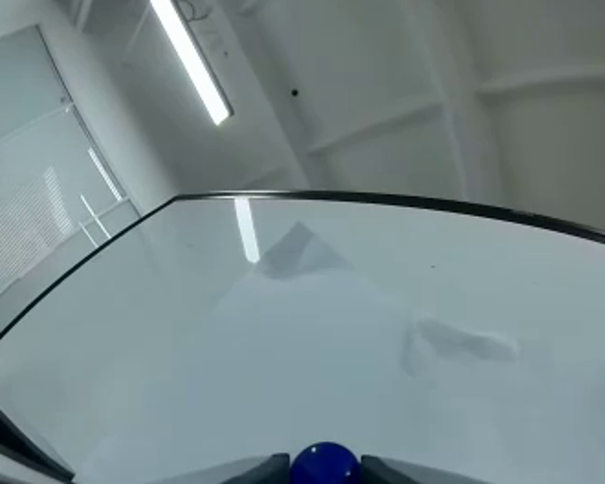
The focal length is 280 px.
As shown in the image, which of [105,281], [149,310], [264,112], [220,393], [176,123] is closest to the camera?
[220,393]

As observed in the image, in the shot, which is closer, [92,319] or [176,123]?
[92,319]

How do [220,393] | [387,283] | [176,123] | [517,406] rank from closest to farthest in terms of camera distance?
1. [517,406]
2. [220,393]
3. [387,283]
4. [176,123]

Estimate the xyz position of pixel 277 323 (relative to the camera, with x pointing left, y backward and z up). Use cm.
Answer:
(1.7, -18.0, -5.4)

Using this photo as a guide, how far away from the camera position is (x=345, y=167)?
2886mm

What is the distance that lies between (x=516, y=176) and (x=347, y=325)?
2.594 metres

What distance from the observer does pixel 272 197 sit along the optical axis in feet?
1.390

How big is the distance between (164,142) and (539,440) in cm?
385.7

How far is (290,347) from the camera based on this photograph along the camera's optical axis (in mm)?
157

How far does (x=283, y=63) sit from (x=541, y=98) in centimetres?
222.5

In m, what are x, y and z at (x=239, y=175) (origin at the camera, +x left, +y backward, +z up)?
(0.785, -3.536, 0.850)

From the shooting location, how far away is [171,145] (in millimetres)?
3345

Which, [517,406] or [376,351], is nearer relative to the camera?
[517,406]

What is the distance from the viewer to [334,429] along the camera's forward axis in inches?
4.12

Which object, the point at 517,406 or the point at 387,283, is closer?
the point at 517,406

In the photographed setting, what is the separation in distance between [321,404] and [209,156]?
3.878 meters

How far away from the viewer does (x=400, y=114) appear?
7.613 feet

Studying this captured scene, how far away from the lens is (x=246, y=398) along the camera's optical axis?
131mm

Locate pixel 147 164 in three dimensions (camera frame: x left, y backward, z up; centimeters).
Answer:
(176.4, -308.0, 96.0)

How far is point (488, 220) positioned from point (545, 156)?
238.7cm

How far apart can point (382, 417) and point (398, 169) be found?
2.741 metres

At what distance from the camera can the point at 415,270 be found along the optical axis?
19.8 cm

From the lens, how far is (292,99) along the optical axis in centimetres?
280.8
